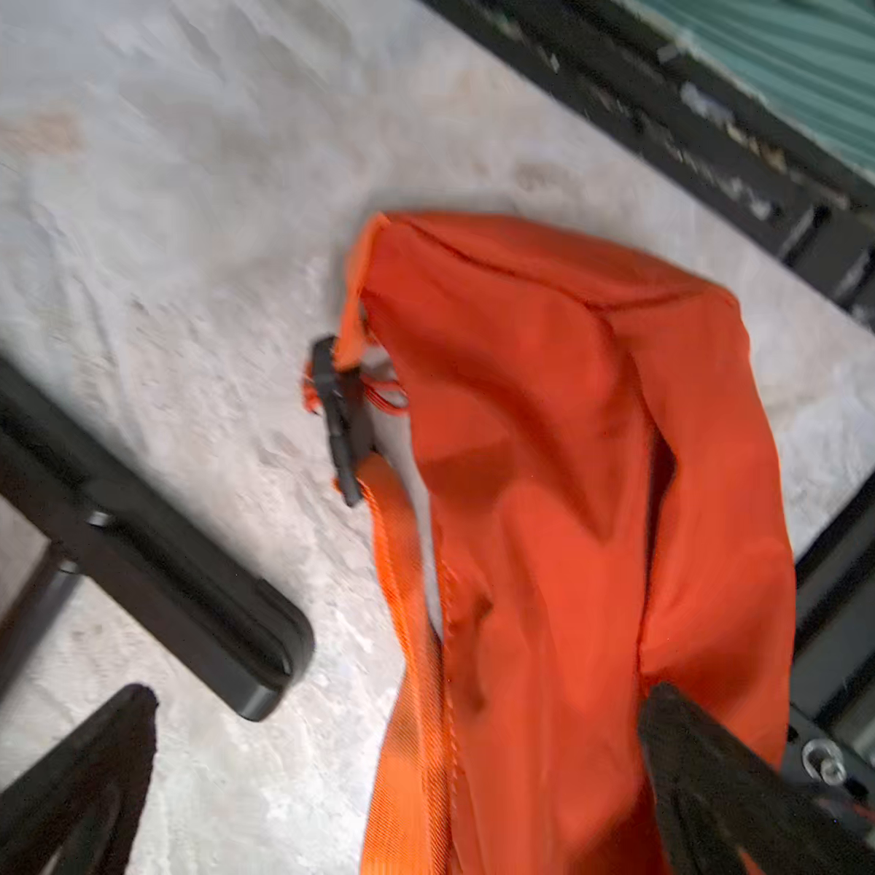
1. The gripper tips — how far from the strap at (x=407, y=827)?
18.4 cm.
2. The gripper tips — how far from the orange fabric bag at (x=596, y=460)?
11.5 cm.
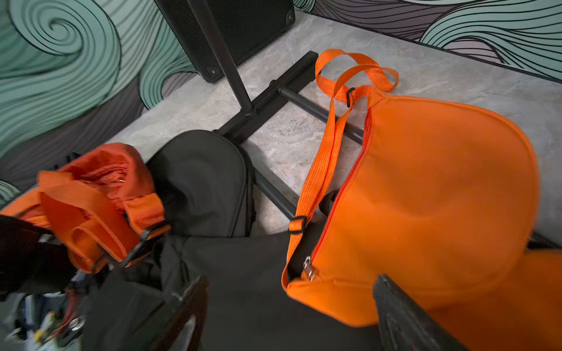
3. The gripper tips — how far from the orange fabric bag at (x=80, y=199)?
32.4 cm.
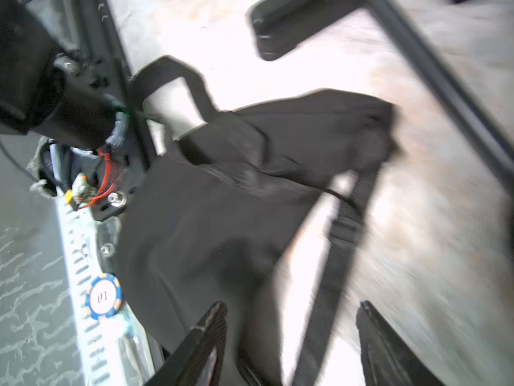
4. The gripper tips — how far from the poker chip at (x=102, y=295)?
21.0 cm.
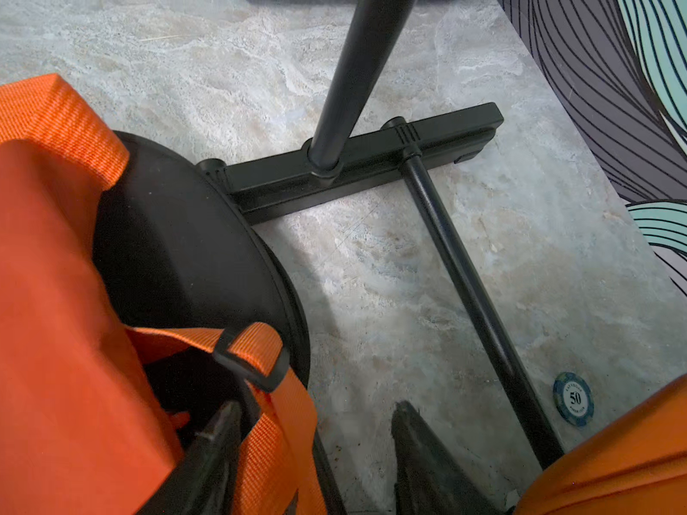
5. The gripper tips — how far from the poker chip at (x=570, y=390)?
28.8 cm.
